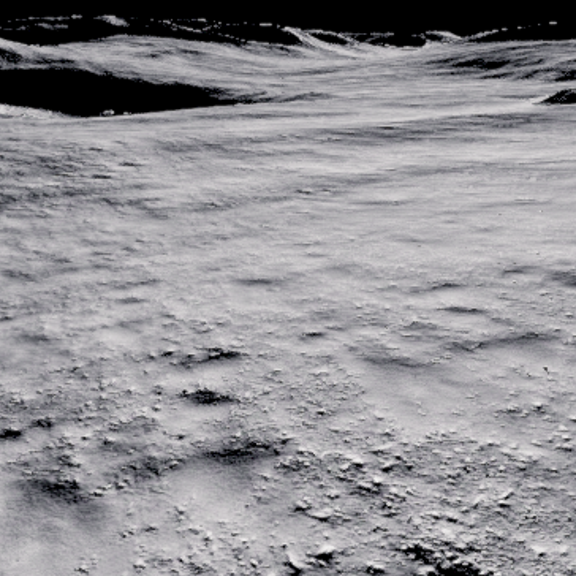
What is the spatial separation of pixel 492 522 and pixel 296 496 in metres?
1.57

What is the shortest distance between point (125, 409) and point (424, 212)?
10815mm

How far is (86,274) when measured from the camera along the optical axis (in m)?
11.4

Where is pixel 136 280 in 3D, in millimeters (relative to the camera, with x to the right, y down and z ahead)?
(-3255, -161, 10663)

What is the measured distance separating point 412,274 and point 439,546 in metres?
6.18

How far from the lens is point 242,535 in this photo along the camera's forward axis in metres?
4.12

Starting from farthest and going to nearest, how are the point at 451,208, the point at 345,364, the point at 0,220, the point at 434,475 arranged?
the point at 0,220, the point at 451,208, the point at 345,364, the point at 434,475

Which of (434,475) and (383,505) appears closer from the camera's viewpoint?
(383,505)

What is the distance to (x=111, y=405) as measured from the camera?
612 cm

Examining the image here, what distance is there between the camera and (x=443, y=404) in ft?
18.4

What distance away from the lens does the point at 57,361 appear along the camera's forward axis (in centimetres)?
737

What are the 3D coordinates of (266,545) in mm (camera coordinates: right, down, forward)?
(-179, 2010, 4017)

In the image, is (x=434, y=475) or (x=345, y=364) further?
(x=345, y=364)

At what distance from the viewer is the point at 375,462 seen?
481 cm

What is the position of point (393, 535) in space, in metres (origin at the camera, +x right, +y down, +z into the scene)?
(0.80, 1.91, 4.02)

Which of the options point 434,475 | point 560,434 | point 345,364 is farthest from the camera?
point 345,364

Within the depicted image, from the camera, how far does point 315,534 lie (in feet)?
13.4

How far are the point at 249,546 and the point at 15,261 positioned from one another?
11269 mm

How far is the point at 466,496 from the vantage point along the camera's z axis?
14.3 feet

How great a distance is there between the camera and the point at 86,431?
5.66 meters

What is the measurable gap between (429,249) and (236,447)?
724 cm

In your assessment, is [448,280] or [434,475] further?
[448,280]

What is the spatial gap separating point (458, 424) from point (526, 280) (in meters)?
4.46
